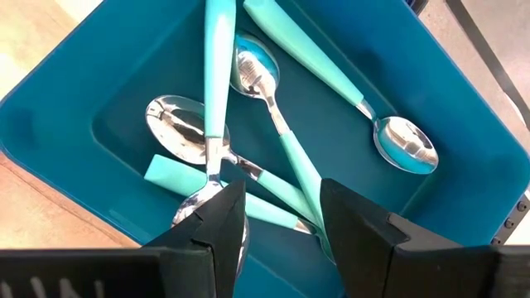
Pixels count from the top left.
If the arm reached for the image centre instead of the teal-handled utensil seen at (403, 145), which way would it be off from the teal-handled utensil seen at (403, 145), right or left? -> left
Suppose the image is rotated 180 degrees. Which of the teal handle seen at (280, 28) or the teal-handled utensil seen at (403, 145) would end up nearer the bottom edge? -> the teal handle
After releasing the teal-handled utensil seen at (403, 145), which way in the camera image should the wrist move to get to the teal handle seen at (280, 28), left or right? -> left
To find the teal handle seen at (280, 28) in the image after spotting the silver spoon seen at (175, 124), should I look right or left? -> right
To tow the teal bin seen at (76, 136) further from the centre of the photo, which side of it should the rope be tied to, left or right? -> left
